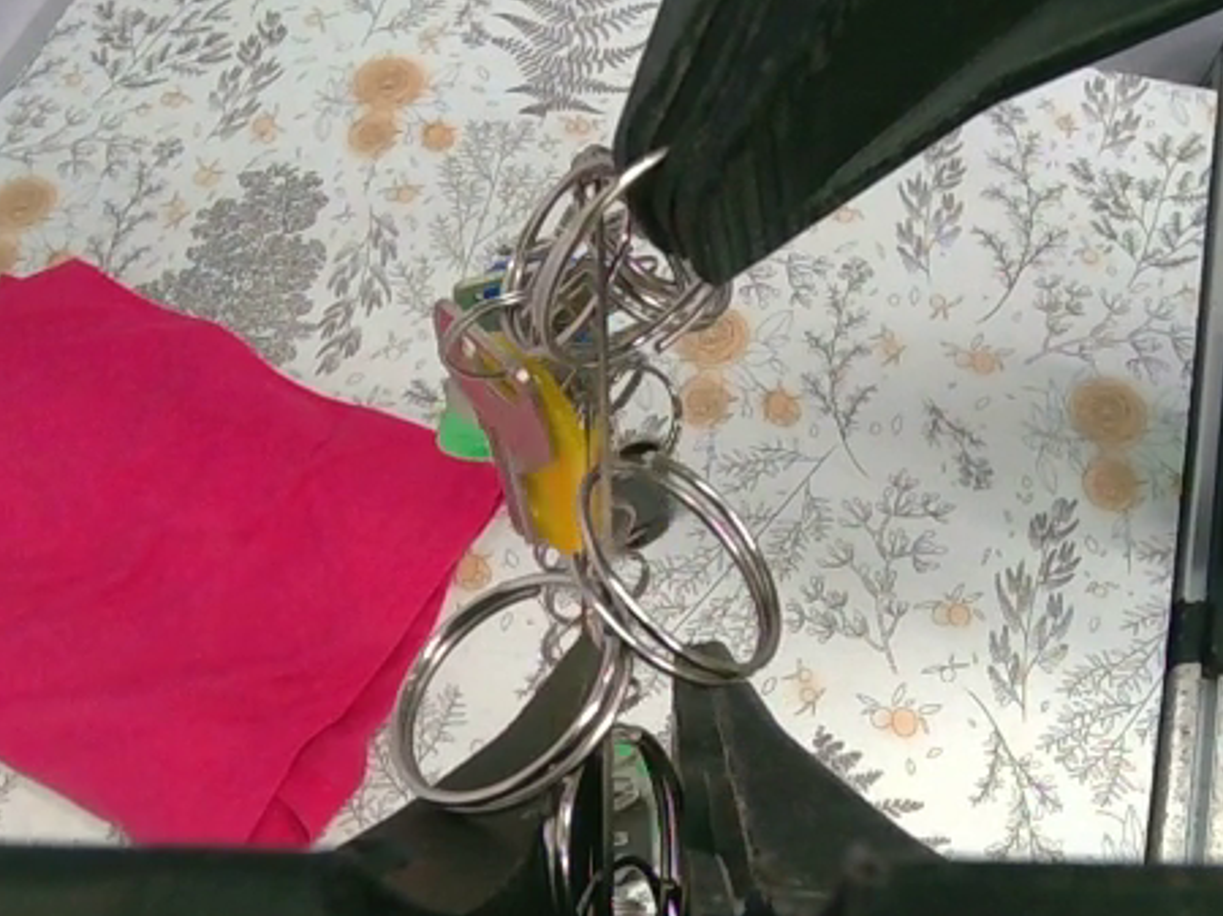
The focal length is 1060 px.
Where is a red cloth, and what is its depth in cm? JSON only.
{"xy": [153, 569], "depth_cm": 48.3}
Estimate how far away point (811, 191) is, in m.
0.087
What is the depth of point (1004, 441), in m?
0.522
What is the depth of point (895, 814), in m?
0.449
